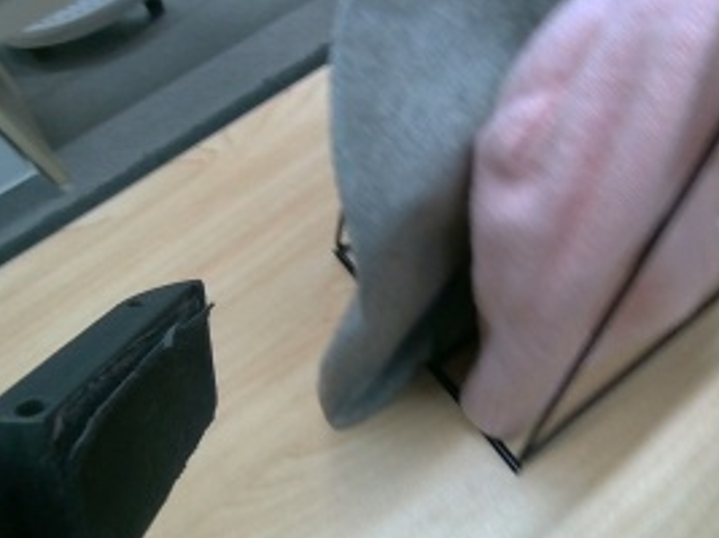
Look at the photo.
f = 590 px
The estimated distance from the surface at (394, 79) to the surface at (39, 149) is 1376 mm.
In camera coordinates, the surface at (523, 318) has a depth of 185 mm.
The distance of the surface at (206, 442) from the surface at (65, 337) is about 123 mm.
